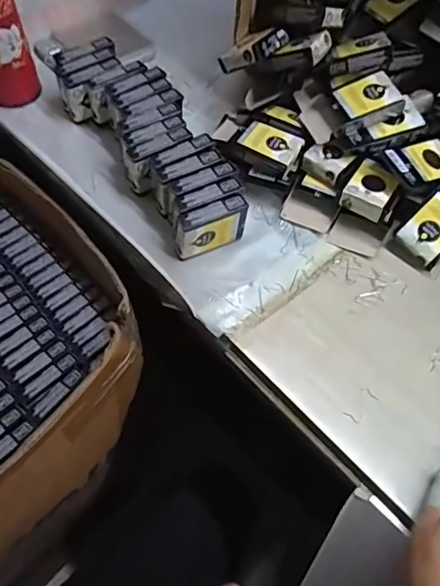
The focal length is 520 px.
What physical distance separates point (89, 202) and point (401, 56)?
412 mm

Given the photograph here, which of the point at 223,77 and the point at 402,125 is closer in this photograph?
the point at 402,125

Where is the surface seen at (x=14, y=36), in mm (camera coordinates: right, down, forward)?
(-234, -293, 606)

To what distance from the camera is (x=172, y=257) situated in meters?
0.541

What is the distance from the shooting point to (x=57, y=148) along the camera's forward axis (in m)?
0.629

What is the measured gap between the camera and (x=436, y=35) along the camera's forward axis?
613mm

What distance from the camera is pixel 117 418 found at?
0.639m

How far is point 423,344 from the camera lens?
0.500m

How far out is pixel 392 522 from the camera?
1.380 feet

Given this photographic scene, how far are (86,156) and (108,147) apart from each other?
31mm

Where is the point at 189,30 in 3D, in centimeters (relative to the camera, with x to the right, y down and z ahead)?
(-4.4, -38.4, 77.6)

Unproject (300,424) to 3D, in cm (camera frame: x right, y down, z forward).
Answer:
(7.2, 11.9, 46.9)

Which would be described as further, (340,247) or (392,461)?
(340,247)

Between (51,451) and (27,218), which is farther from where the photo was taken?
(27,218)

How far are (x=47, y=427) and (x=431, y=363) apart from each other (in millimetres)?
359

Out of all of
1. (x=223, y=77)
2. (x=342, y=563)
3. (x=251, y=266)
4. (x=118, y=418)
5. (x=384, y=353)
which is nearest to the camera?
(x=342, y=563)

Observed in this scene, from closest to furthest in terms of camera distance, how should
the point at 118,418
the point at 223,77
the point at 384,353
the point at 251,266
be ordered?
the point at 384,353 → the point at 251,266 → the point at 118,418 → the point at 223,77

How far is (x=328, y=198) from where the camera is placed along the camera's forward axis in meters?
0.568

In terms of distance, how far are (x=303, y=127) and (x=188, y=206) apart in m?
0.180

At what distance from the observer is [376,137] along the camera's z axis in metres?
0.567

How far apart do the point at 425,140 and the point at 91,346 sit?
435 millimetres

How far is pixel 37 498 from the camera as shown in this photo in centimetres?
57.1

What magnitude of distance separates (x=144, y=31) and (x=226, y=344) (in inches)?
20.12
